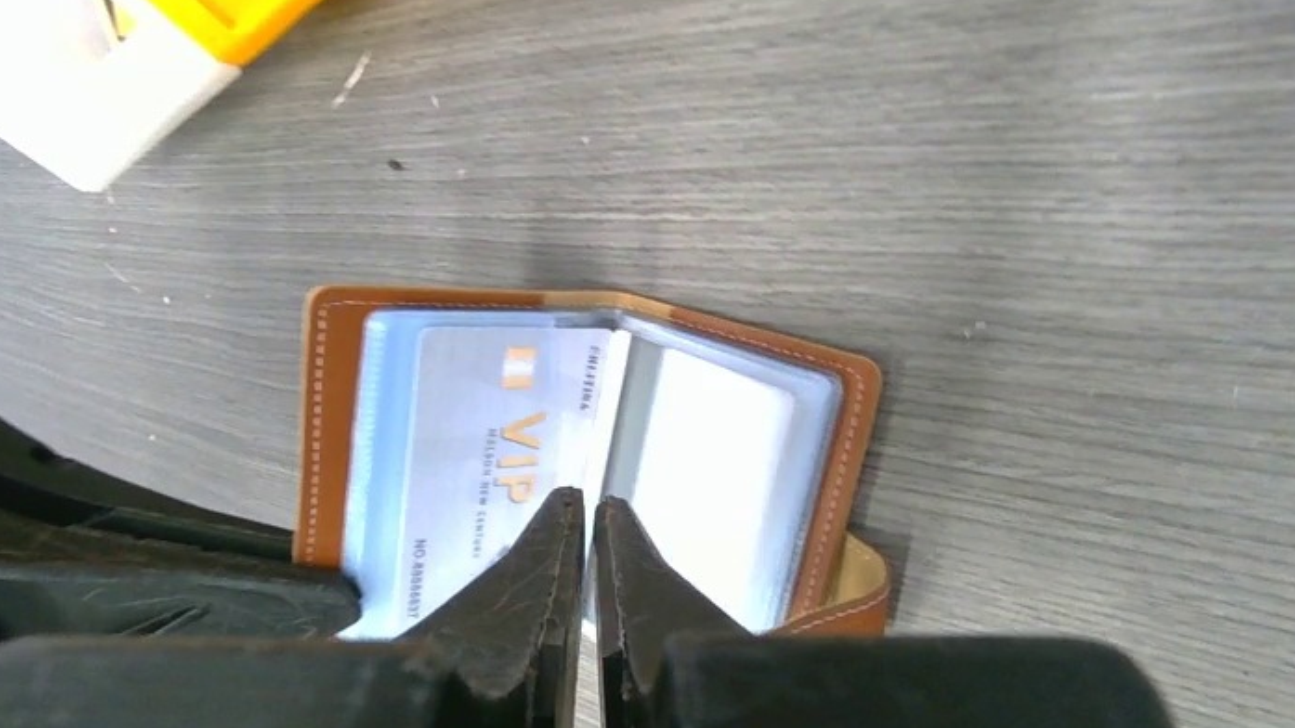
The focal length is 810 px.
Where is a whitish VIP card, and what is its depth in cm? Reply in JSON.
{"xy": [519, 383], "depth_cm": 20.2}
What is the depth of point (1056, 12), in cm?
15.5
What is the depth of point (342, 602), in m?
0.200
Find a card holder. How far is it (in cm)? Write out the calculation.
Location: (693, 415)
Edge pixels: (305, 461), (859, 461)
Span in pixels = 859 - 305 = 554 px
Actual span ~ 12.9 cm
Distance from the camera = focal length * actual span / span in pixels = 810 * 12.9 / 554 = 18.9 cm
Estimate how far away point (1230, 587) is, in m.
0.153
